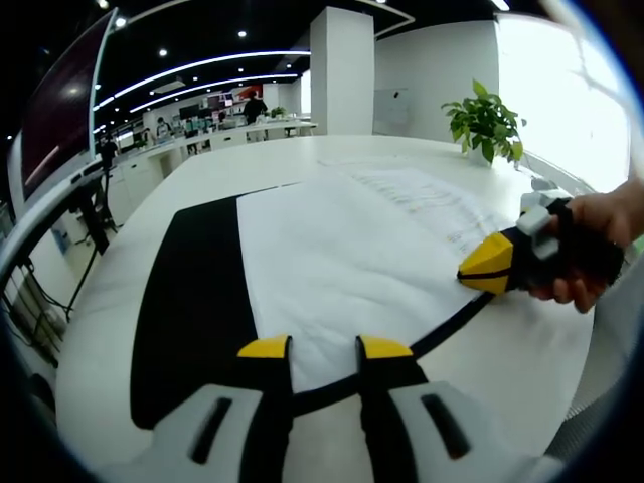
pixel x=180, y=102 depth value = 4.31 m
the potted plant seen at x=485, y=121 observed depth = 0.55 m
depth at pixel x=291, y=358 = 0.11 m
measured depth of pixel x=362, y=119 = 2.61 m
